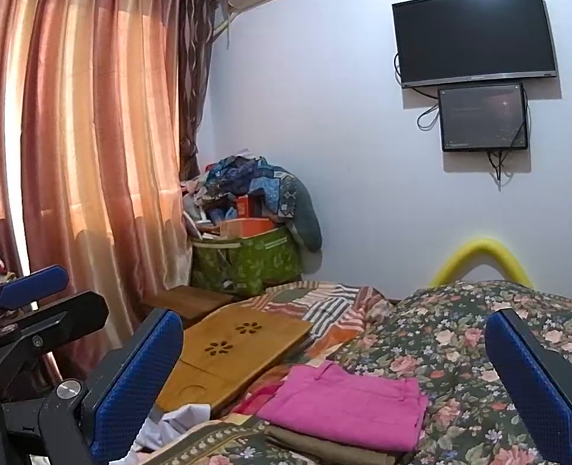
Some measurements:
Prompt: Pick the farther one: the curtains seen at x=67, y=105 or the floral bedspread seen at x=460, y=440.
Response: From the camera's viewpoint, the farther of the curtains seen at x=67, y=105 and the floral bedspread seen at x=460, y=440 is the curtains.

Prompt: Pick the farther one: the spot at x=355, y=457 or the spot at x=378, y=103.
Response: From the camera's viewpoint, the farther of the spot at x=355, y=457 and the spot at x=378, y=103 is the spot at x=378, y=103.

Prompt: Pick the farther one: the white cloth seen at x=167, y=428 or the spot at x=51, y=171.
Response: From the camera's viewpoint, the farther of the white cloth seen at x=167, y=428 and the spot at x=51, y=171 is the spot at x=51, y=171.

